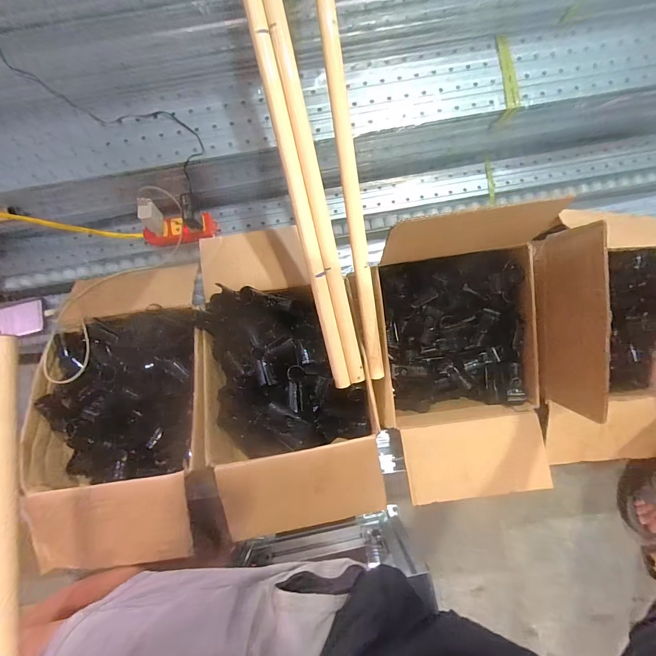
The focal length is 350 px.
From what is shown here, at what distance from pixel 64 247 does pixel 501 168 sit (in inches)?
42.50

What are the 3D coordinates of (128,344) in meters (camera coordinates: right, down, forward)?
(-0.371, 0.030, 0.648)

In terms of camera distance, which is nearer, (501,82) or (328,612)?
(328,612)

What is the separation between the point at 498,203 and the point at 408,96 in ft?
1.145

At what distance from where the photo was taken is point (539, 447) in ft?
2.108

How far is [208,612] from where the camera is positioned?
1.180ft

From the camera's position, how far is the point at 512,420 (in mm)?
664

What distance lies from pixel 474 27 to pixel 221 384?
85.6 centimetres

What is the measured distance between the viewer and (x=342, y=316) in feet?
1.946

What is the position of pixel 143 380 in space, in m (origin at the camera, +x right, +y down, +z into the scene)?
(-0.344, 0.099, 0.651)

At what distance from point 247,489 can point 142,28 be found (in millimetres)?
828

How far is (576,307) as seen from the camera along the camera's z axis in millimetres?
569

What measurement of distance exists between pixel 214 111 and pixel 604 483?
1183 mm

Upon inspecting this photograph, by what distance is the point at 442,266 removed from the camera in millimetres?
642

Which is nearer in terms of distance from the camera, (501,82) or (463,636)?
(463,636)

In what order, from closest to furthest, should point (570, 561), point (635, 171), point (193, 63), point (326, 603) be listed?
point (326, 603), point (193, 63), point (570, 561), point (635, 171)

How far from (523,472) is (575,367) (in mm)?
214

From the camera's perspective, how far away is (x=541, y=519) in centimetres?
79.2

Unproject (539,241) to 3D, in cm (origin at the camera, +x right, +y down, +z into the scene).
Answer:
(39.2, -16.0, 64.7)

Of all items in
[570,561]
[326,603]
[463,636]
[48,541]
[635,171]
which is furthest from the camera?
[635,171]

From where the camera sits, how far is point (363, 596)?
37.3 cm

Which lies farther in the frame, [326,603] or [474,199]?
[474,199]

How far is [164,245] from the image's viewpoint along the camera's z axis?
816mm
